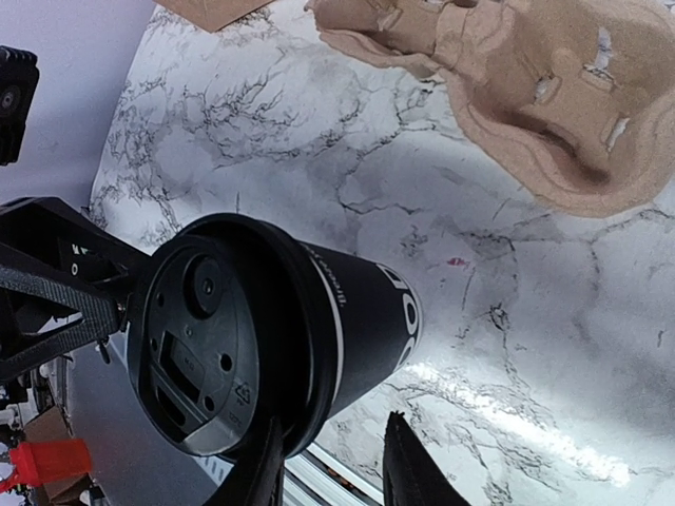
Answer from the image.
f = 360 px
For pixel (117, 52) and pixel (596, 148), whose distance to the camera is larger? pixel (117, 52)
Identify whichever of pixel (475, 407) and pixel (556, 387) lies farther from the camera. pixel (475, 407)
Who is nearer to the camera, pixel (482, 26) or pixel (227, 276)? pixel (227, 276)
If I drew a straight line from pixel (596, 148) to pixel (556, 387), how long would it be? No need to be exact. roughly 11 cm
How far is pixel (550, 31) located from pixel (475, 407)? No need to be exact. roughly 20 cm
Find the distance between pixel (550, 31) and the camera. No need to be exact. roughly 14 cm
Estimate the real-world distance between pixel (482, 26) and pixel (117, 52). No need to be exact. roughly 62 cm
